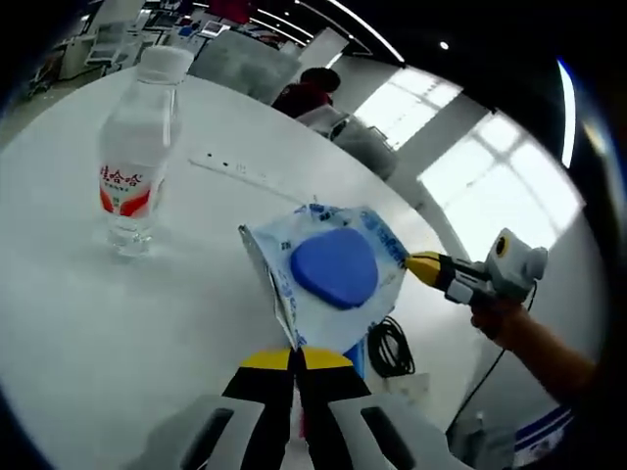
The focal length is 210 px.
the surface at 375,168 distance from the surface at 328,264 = 1.372 metres
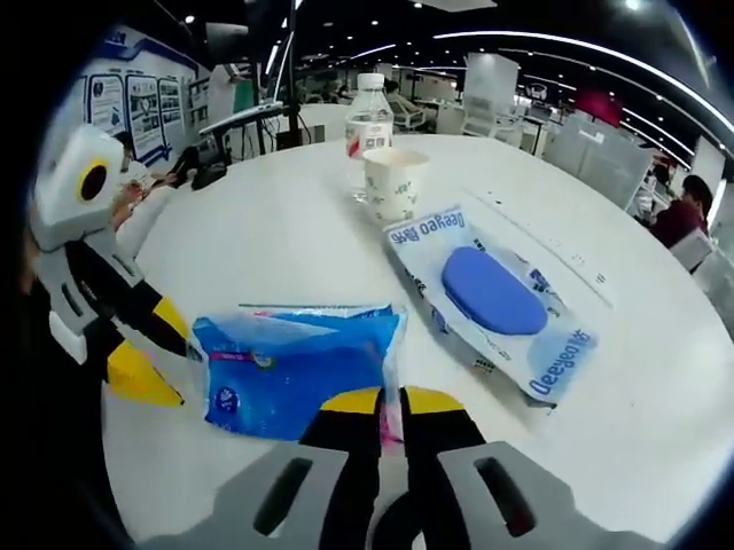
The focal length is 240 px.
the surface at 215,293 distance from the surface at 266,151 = 1.713 metres
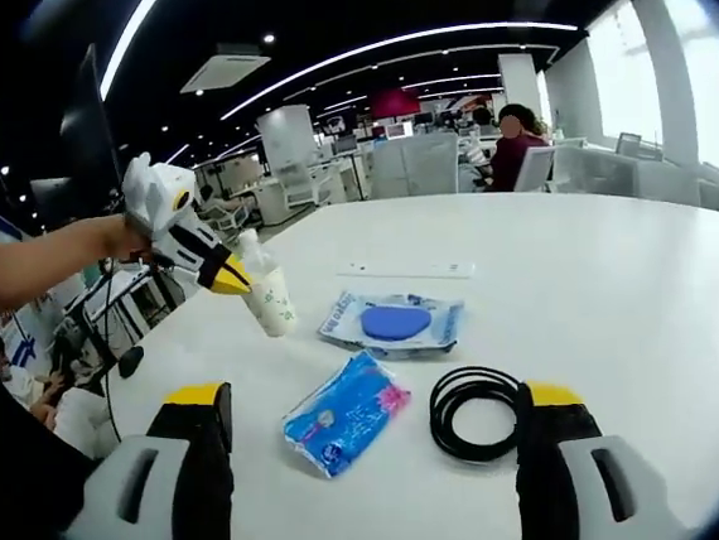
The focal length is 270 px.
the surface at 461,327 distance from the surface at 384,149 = 1.102 metres
